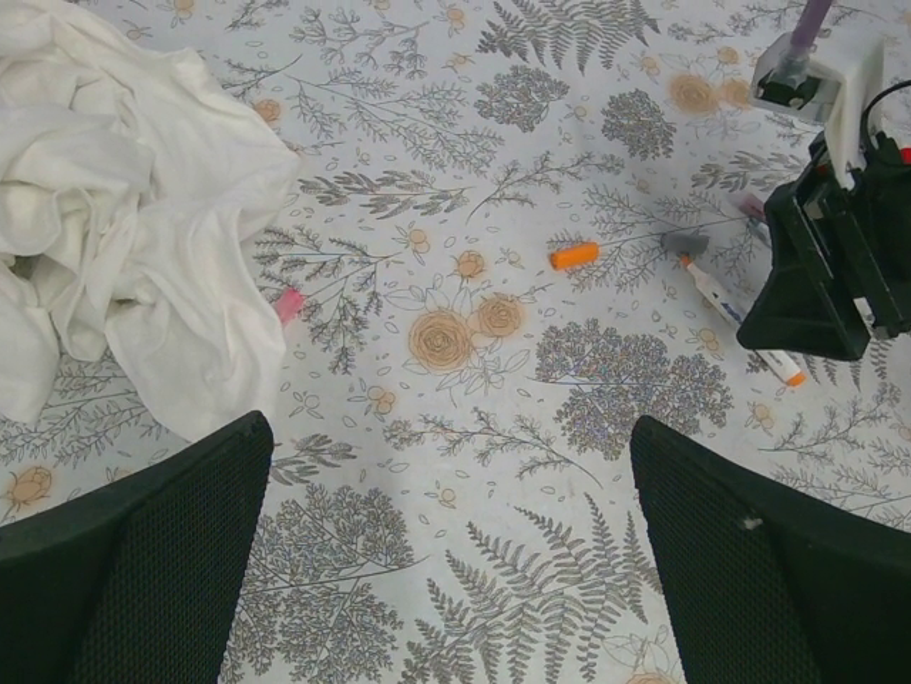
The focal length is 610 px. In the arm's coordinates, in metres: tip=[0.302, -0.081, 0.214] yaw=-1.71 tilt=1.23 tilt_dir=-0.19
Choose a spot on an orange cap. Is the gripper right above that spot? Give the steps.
Orange cap: at (575, 255)
Spot straight below the gripper: (402, 510)
Error right in the picture ≈ 0.107 m
Error up in the picture ≈ 0.161 m
Picture right, in the arm's axes = (cos(yaw), sin(yaw)) = (cos(-1.71), sin(-1.71)) = (-0.139, -0.990)
Picture up, in the arm's axes = (-sin(yaw), cos(yaw)) = (0.990, -0.139)
Move = error right × picture right + error up × picture up = 0.107 × (-0.139, -0.990) + 0.161 × (0.990, -0.139) = (0.145, -0.128) m
Target = tip + move = (0.302, -0.081) + (0.145, -0.128) = (0.447, -0.209) m
Length of the move = √(0.145² + (-0.128)²) = 0.193 m
Lined up (within 0.02 m)? 0.193 ≥ 0.02, so no
